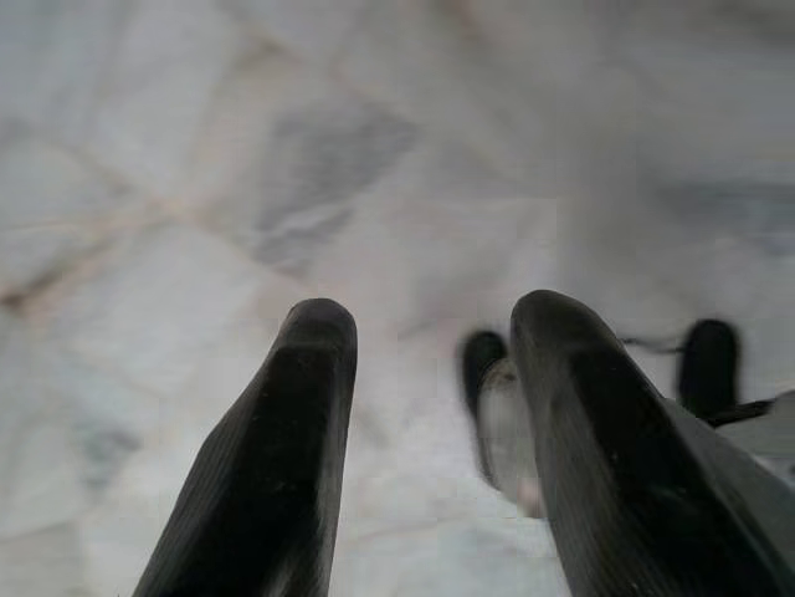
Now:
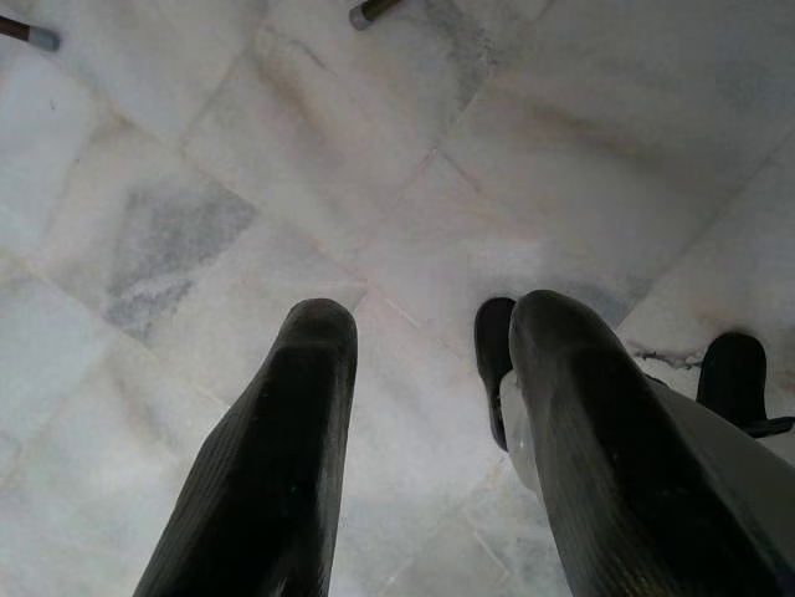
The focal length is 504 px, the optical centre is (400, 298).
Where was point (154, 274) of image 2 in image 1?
[308, 205]
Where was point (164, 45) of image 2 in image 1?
out of view
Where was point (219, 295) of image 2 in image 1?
[380, 223]
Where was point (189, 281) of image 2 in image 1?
[346, 211]
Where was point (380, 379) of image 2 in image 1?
hidden
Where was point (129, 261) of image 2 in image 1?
[280, 194]
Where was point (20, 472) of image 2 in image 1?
[167, 428]
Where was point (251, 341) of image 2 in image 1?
[418, 270]
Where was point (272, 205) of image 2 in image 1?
[436, 123]
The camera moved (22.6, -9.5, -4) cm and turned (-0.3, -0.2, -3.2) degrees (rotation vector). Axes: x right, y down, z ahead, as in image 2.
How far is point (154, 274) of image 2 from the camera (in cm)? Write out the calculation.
Match in image 1: (308, 205)
Lens distortion: small
Corrected for the turn = (308, 205) rotated by (0.3, 0.2, 3.2) degrees = (315, 197)
Disparity in x = 315 − 154 = 161 px
Pixels from centre = 315 − 400 = -85 px
Depth = (focal length × move right − pixels from centre × move ahead) ÷ disparity = (504 × 22.6 − (-85) × (-4)) ÷ 161 = (11390.4 − 340) ÷ 161 = 11050.4 ÷ 161 = 68.6 cm
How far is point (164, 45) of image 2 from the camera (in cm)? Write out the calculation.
Match in image 1: out of view, so can't triangulate
Depth by eye ≈ 67.1 cm
